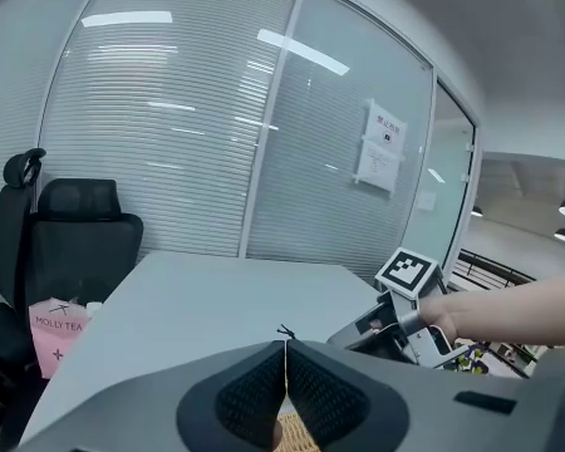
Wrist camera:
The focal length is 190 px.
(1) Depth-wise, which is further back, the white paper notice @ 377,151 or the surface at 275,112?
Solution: Given the white paper notice @ 377,151 and the surface at 275,112, the farther one from the lens is the white paper notice @ 377,151.
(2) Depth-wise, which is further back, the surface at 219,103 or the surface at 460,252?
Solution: Given the surface at 219,103 and the surface at 460,252, the farther one from the lens is the surface at 460,252.
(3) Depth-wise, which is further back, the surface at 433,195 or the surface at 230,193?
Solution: Given the surface at 433,195 and the surface at 230,193, the farther one from the lens is the surface at 433,195.
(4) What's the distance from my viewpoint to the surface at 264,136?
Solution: The range from the camera to the surface at 264,136 is 0.807 m.
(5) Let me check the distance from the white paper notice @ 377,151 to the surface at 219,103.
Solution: The surface at 219,103 lies at a distance from the white paper notice @ 377,151 of about 0.853 m.
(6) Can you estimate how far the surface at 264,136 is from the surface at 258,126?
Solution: The distance of the surface at 258,126 from the surface at 264,136 is about 0.055 m.
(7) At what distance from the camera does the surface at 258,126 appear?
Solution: The estimated depth of the surface at 258,126 from the camera is 0.803 m.
